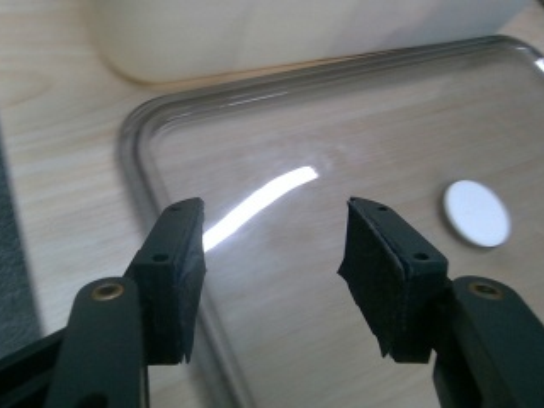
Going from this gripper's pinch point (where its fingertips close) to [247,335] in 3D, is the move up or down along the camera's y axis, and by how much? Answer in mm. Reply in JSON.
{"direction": "down", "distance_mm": 40}

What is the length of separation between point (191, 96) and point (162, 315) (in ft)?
0.399

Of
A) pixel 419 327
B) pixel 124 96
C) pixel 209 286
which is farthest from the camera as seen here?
pixel 124 96

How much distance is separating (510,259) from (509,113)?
107mm

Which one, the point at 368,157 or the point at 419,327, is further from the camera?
the point at 368,157

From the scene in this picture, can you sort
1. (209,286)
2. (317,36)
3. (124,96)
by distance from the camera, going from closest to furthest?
(209,286) → (124,96) → (317,36)

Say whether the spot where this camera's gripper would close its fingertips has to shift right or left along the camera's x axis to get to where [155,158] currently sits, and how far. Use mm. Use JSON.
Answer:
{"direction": "left", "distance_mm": 49}

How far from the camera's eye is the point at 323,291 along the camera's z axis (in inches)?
5.90

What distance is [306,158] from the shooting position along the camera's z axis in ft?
0.581

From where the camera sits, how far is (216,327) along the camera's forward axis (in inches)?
5.12

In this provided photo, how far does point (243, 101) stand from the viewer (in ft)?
0.592

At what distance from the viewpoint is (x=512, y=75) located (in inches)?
10.52

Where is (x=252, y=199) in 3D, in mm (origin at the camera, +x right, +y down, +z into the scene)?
(-9, -2, 158)

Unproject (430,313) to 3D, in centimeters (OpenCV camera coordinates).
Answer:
(2.8, 1.9, 6.7)

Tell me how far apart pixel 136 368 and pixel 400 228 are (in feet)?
0.185

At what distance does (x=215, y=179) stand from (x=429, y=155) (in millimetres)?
119

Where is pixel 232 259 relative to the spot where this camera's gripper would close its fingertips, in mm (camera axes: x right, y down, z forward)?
(-15, 14, 29)

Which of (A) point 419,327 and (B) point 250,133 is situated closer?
(A) point 419,327

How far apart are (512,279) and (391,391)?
8.9 centimetres

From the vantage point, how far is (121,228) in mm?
134

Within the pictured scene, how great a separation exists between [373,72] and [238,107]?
0.092 m

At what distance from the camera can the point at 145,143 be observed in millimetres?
153

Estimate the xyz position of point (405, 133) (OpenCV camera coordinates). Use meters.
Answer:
(0.072, -0.038, 0.207)

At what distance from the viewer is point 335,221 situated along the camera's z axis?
16.7 cm

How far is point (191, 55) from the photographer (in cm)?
15.8

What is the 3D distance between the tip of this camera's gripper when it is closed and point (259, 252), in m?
0.037
